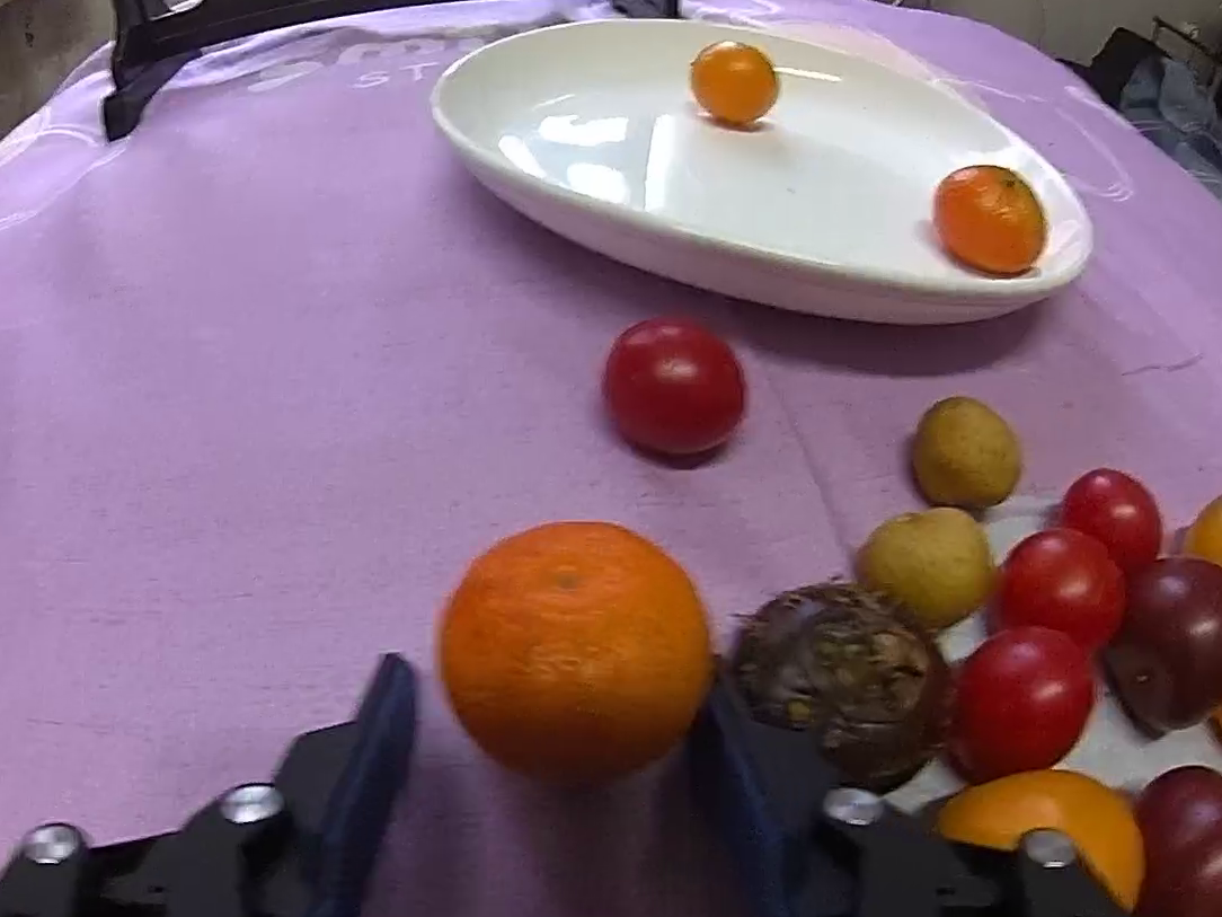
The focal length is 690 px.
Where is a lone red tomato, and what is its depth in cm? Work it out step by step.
Pixel: (672, 388)
Endpoints: (601, 391), (746, 391)
Span in pixels = 746 - 601 = 145 px
Actual span ~ 3.2 cm
Distance = focal length * actual span / span in pixels = 690 * 3.2 / 145 = 15.2 cm
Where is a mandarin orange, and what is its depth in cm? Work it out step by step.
Pixel: (577, 647)
Endpoints: (435, 652), (714, 652)
Span in pixels = 714 - 435 = 279 px
Actual span ~ 4.1 cm
Distance = focal length * actual span / span in pixels = 690 * 4.1 / 279 = 10.1 cm
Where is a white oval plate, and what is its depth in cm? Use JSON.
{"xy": [559, 134], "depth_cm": 24.9}
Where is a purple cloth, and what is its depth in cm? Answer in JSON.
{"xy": [107, 437], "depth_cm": 15.9}
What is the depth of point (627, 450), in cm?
15.8
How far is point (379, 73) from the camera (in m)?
0.305
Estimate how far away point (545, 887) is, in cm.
10.3
